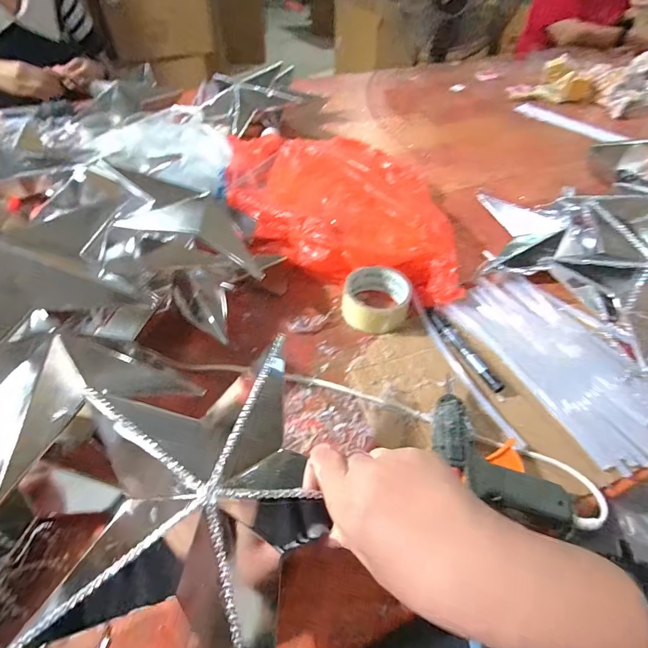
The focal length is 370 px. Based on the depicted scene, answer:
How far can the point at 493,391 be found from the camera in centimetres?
40.5

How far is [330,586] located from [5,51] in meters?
1.429

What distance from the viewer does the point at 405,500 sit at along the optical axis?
0.675 ft

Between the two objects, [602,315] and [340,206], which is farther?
[340,206]

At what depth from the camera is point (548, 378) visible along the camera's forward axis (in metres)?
0.423

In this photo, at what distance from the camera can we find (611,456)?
367 millimetres

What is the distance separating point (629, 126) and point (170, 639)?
1.429 m

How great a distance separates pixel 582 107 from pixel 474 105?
304mm

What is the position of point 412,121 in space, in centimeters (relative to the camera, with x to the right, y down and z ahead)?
(22.5, -51.2, 93.9)

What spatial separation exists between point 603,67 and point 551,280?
0.990 metres

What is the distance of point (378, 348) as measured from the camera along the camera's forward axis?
1.496 feet

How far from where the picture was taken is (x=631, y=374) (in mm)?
422

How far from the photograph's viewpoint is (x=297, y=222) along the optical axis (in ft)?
1.791

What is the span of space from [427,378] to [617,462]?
0.637 ft

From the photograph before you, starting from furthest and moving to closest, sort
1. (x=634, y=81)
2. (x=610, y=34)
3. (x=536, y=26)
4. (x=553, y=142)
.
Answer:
(x=536, y=26)
(x=610, y=34)
(x=634, y=81)
(x=553, y=142)

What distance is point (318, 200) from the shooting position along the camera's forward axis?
590mm

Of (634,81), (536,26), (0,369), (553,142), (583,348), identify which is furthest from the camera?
(536,26)

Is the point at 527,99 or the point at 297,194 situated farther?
the point at 527,99

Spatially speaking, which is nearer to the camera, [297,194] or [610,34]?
[297,194]

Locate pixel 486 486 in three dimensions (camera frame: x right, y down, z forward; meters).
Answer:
(0.143, 0.143, 0.327)

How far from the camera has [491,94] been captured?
1066 millimetres

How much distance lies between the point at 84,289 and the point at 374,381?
1.024 feet

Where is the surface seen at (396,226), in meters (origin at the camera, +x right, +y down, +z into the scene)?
(0.106, -0.143, 0.545)
